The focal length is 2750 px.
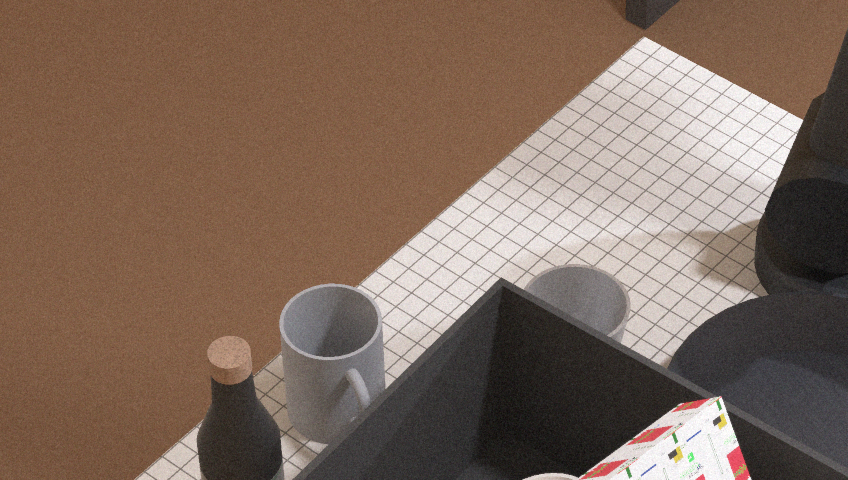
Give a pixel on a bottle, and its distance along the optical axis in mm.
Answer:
(237, 420), 1926 mm

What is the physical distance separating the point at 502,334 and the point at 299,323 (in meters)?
0.172

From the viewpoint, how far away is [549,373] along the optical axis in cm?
204.8

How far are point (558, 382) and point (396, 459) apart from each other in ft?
0.455

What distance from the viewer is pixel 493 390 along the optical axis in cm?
208.9

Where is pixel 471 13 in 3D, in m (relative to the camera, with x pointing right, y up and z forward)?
(0.065, 0.308, 3.743)

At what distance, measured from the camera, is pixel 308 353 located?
85.12 inches

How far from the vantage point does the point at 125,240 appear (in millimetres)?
3461

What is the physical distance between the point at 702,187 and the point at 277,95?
4.571ft

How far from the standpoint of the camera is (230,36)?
3721 millimetres

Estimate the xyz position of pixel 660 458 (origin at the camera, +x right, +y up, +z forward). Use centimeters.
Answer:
(15.7, -14.5, 182.7)

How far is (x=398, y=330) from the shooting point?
2.218 m

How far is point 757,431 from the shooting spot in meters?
1.923

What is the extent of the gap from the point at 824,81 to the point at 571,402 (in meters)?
1.670

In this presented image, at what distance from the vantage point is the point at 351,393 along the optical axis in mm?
2097

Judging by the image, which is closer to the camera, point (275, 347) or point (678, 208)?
point (678, 208)
